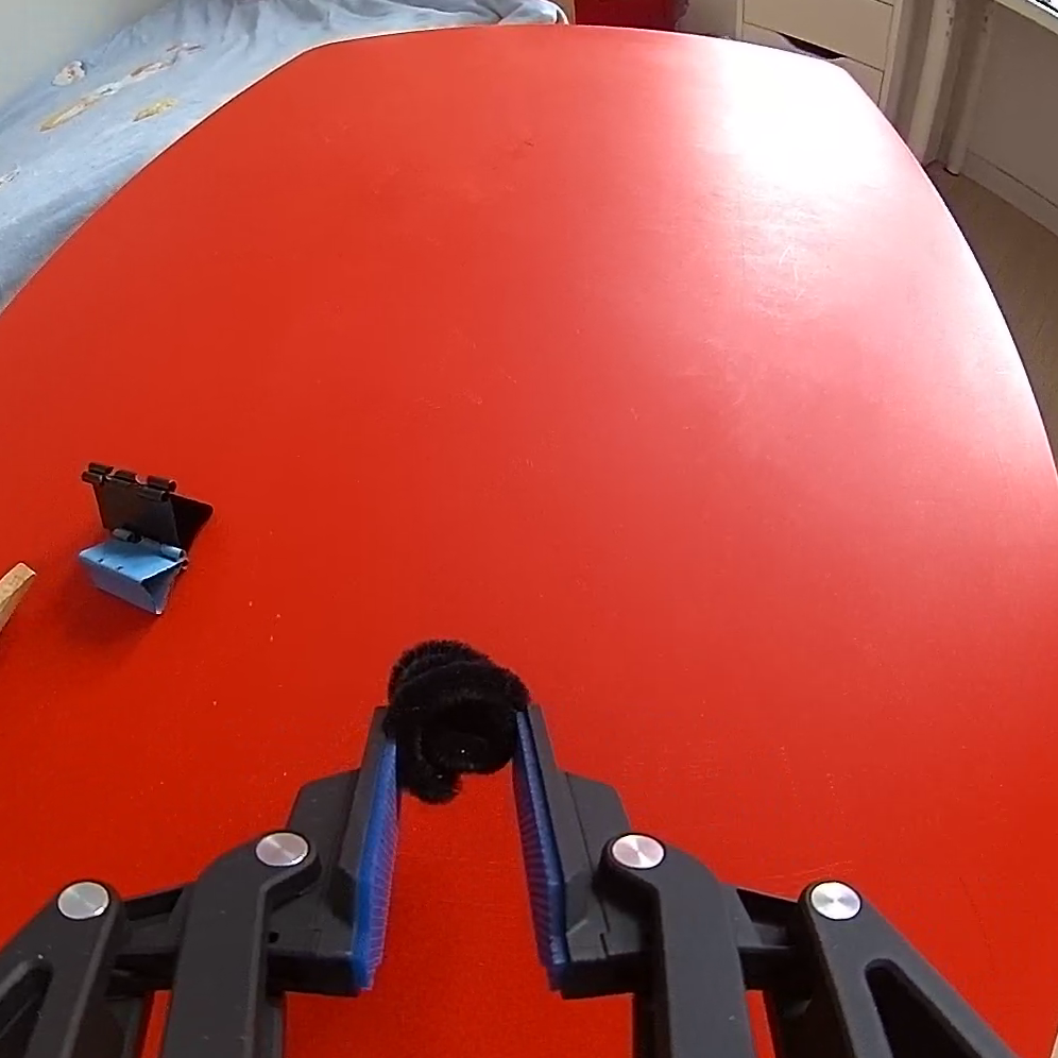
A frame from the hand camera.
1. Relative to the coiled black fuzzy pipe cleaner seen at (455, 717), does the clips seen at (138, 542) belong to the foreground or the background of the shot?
the background
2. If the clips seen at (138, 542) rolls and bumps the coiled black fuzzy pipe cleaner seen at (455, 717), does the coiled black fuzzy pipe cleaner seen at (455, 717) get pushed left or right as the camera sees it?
right
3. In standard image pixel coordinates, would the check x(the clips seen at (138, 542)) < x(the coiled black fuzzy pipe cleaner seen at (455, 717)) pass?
yes
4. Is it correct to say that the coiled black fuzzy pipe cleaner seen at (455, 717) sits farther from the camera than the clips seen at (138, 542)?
no
